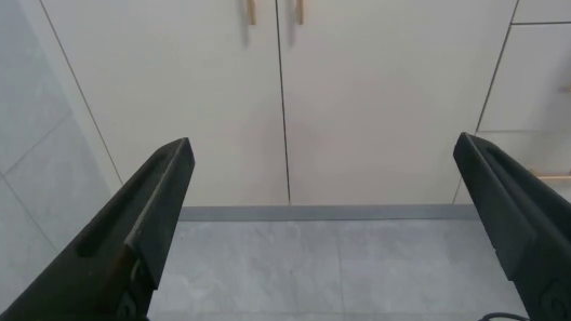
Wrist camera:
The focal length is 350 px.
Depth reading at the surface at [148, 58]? 0.67 m
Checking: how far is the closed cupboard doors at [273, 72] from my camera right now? 0.68 m
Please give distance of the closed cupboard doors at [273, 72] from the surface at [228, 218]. 0.49 m
